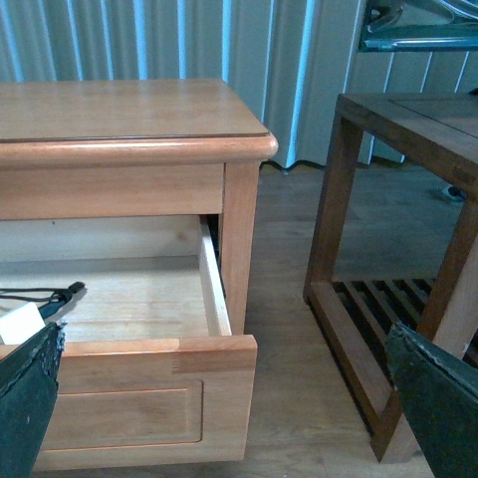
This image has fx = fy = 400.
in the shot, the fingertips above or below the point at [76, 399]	above
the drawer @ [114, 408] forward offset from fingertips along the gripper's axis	0.13 m
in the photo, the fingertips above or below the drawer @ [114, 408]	above
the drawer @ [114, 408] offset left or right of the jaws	0.06 m left
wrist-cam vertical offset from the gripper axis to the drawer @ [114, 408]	0.20 m down
